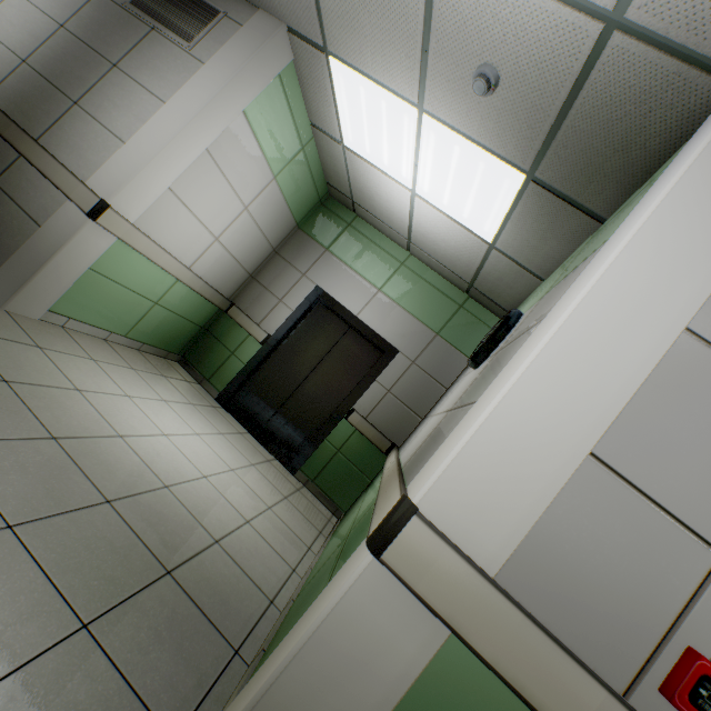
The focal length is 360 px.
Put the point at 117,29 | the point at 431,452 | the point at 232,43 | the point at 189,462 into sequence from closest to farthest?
the point at 431,452 → the point at 189,462 → the point at 232,43 → the point at 117,29

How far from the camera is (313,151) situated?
4.43 meters

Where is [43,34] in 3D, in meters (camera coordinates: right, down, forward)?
(-2.94, -3.03, 3.36)

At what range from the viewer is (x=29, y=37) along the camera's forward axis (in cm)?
337

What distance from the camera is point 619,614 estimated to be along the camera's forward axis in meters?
0.98

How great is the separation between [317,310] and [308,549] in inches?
121

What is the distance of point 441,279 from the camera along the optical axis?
4879 millimetres

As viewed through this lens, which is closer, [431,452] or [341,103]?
[431,452]

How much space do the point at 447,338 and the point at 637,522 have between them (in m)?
3.78

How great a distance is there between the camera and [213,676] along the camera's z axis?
1.50 meters

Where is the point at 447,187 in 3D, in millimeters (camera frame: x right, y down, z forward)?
(848, -1557, 3289)

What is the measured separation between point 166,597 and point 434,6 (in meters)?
3.46

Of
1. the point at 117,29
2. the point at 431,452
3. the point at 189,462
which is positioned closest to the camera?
the point at 431,452

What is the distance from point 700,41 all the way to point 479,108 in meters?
1.17

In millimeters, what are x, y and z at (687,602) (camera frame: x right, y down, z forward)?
(901, 672, 966)

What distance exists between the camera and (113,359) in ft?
11.5

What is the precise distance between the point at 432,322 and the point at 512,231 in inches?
70.1

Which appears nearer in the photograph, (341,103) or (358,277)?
(341,103)

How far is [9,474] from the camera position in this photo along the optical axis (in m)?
1.60

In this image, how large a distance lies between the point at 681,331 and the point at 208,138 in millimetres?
3642

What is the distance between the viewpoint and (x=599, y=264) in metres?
1.21

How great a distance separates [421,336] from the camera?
475cm

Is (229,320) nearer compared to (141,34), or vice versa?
(141,34)
